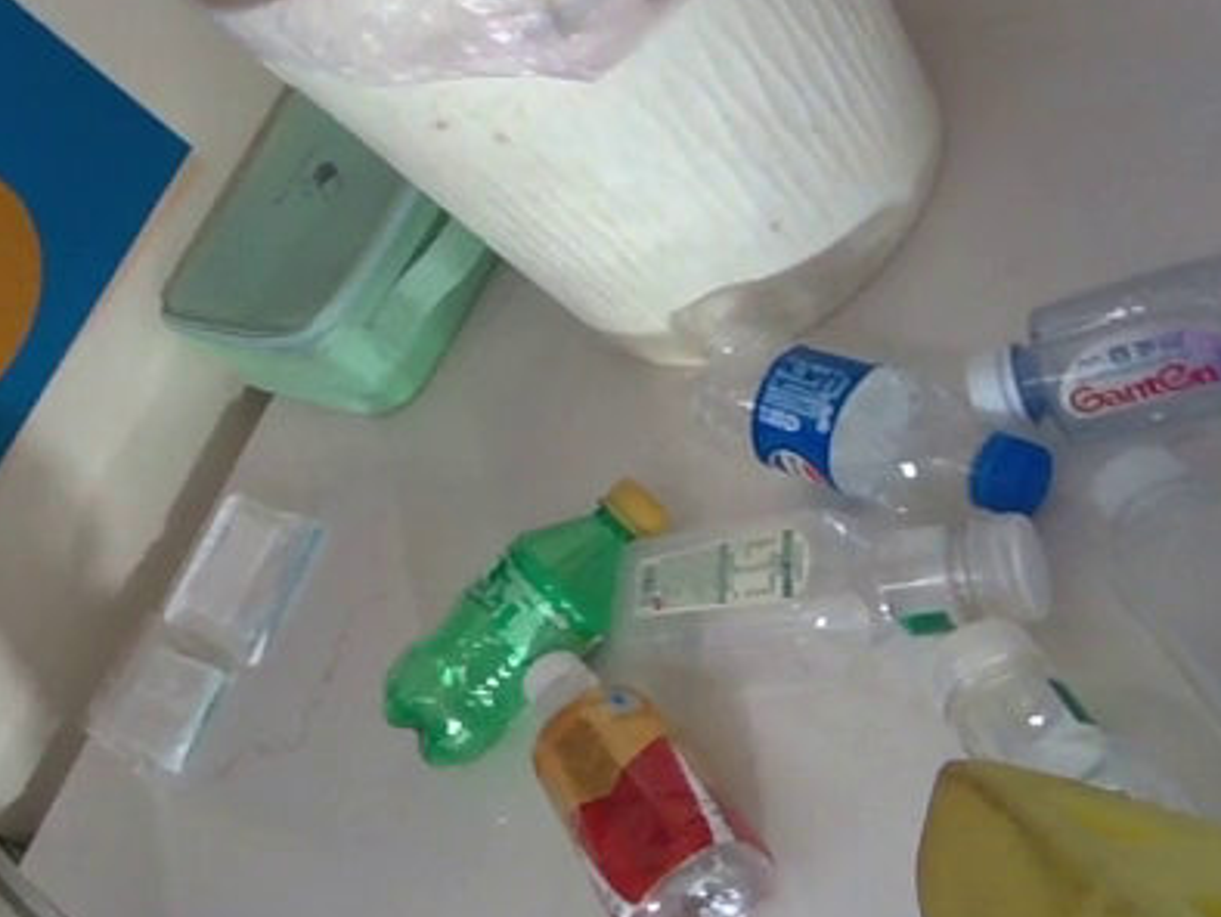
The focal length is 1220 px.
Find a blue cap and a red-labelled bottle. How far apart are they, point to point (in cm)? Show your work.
Blue cap: pixel (1011, 472), depth ≈ 45.6 cm
Red-labelled bottle: pixel (680, 875), depth ≈ 43.4 cm
Difference across the image ≈ 19.3 cm
Depth difference = 45.6 - 43.4 = 2.2 cm
Distance = √(difference across the image² + depth difference²) = √(19.3² + 2.2²) = 19.4 cm
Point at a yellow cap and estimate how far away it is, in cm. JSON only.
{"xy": [627, 503], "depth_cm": 56.0}
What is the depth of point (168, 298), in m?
0.877
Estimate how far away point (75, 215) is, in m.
0.850
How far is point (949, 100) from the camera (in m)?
0.618
